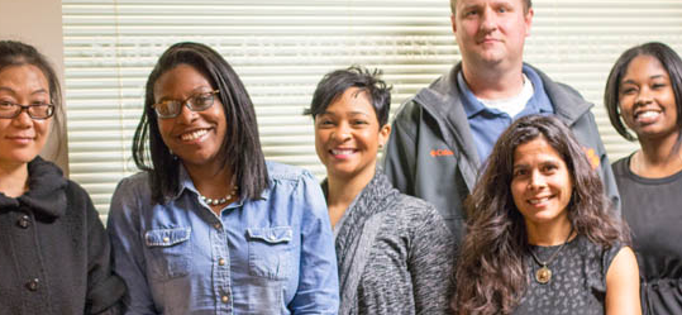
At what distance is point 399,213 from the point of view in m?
2.28

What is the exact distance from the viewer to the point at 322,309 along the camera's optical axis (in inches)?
83.0

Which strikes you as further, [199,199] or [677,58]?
[677,58]

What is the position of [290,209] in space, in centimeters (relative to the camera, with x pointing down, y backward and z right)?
(15, -215, -14)

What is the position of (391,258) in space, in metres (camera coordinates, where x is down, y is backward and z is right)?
(0.30, -2.24, 0.15)

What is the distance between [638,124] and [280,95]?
131 centimetres

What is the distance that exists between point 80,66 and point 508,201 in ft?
5.12

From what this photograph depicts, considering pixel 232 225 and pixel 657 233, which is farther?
pixel 657 233

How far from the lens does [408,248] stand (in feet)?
7.45

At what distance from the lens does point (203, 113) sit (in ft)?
6.71

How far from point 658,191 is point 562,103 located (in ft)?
1.50

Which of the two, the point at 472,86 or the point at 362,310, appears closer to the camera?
the point at 362,310

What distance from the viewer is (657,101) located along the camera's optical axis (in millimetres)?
2713

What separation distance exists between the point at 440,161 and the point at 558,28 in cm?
92

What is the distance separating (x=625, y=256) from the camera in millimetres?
2228

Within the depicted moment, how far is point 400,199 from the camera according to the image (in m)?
2.34

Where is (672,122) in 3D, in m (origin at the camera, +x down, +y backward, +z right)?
(-0.13, -2.72, 1.18)

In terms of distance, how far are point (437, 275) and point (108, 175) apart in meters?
1.26

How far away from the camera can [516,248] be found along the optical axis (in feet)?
7.55

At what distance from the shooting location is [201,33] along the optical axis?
279 centimetres

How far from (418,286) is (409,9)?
1197mm
